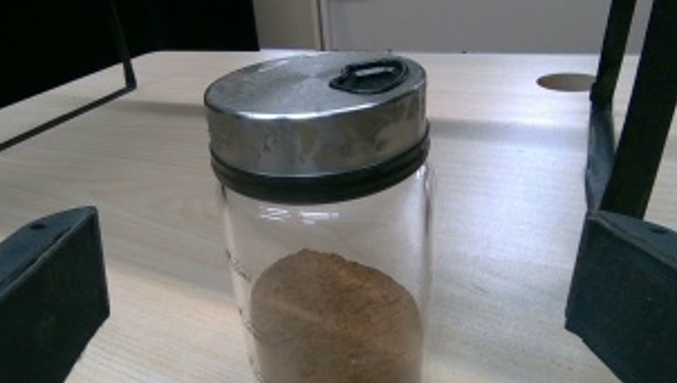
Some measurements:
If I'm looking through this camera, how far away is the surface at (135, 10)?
119.9 centimetres.
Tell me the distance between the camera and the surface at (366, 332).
12.9 centimetres.
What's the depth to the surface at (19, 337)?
6.6 centimetres.
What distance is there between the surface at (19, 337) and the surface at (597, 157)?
30.3 centimetres.
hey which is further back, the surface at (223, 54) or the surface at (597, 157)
The surface at (223, 54).
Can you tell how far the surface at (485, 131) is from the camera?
34.9 centimetres.
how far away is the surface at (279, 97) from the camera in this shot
11.0 centimetres.
